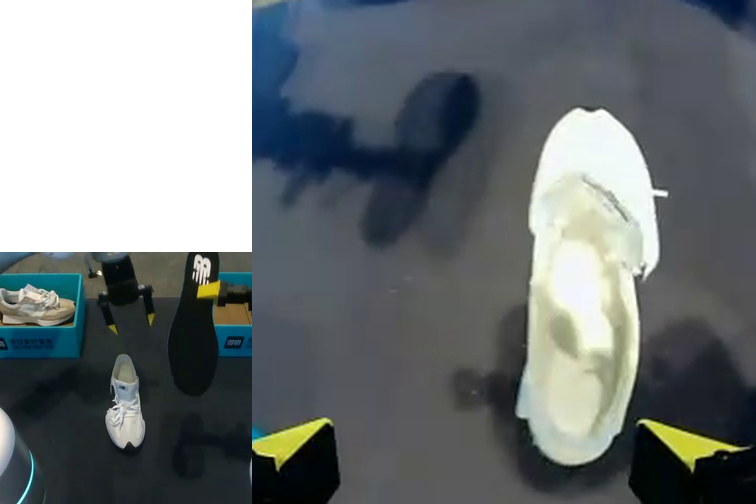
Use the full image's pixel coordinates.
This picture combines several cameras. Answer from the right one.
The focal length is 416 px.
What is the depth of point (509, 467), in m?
0.345
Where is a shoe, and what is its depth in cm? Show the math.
Position in the image: (580, 291)
Opposite edges: (529, 284), (635, 291)
Size in pixels = √((635 - 529)² + (291 - 284)²) = 106 px
Real size ≈ 6.9 cm
Distance from the camera = focal length × real size / size in pixels = 416 × 6.9 / 106 = 27.1 cm
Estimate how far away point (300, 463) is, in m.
0.080
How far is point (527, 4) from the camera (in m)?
0.426
